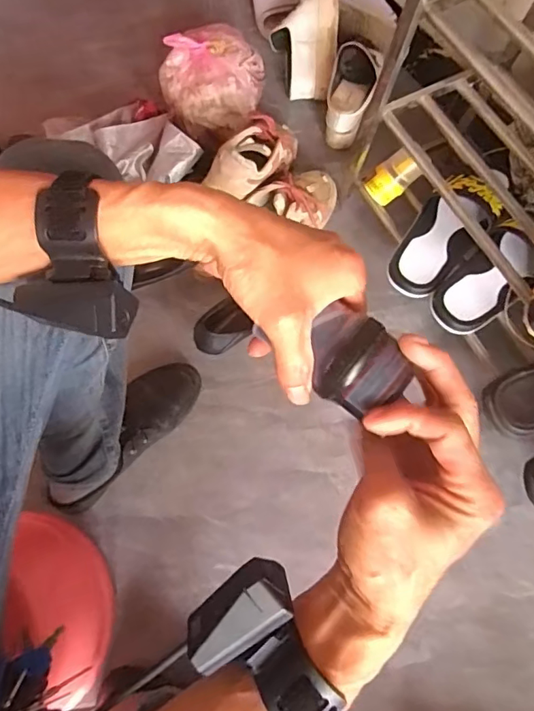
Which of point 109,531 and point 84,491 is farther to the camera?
point 109,531

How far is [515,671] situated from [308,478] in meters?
0.344

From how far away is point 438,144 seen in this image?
83.6 cm

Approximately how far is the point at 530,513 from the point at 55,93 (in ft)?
3.763

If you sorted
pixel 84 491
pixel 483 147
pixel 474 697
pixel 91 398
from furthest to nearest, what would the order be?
pixel 483 147 → pixel 474 697 → pixel 84 491 → pixel 91 398

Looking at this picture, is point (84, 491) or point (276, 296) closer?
point (276, 296)

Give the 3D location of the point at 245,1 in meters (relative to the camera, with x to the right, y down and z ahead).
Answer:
(-0.050, -0.778, 1.008)

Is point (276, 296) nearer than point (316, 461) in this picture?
Yes

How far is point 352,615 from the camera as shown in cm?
29.4

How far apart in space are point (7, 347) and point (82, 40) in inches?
38.28

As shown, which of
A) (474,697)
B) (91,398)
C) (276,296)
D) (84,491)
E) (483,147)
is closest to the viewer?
(276,296)

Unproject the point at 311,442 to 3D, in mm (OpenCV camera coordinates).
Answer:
(63, 128, 774)

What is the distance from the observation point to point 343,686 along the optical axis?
28.9cm

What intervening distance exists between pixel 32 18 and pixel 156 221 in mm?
1088

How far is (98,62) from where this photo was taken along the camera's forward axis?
0.987 m

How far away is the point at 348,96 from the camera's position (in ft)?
2.762

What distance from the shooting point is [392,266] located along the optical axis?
0.751m

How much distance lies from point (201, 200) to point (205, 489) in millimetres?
556

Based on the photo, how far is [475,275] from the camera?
0.738m

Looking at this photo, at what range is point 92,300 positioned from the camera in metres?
0.281

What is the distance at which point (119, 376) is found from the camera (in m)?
0.563

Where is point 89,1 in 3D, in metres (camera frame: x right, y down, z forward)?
(-0.400, -0.799, 1.007)

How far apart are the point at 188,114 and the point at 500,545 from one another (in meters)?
0.840
